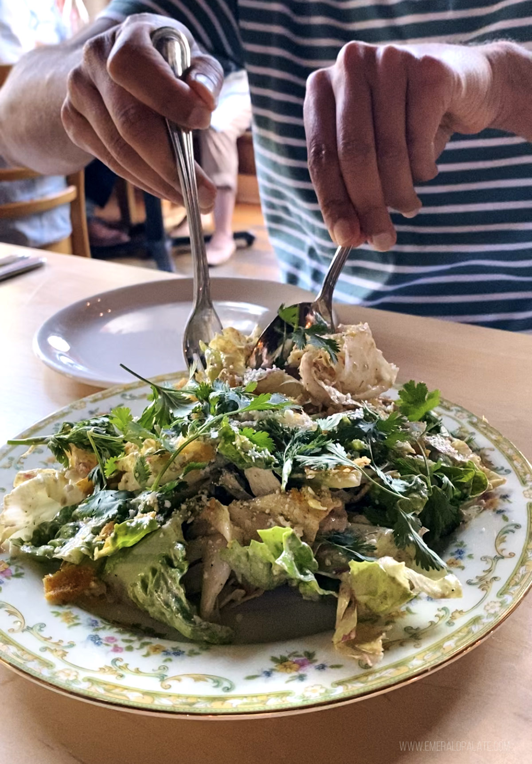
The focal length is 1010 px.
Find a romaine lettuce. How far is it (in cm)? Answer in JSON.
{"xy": [161, 582], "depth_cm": 41.3}
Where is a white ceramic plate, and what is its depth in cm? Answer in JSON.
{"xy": [148, 326], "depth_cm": 66.3}
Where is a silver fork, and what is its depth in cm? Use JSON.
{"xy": [188, 182], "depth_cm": 60.5}
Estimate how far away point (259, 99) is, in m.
0.816
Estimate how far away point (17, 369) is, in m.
0.614
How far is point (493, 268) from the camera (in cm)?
72.0
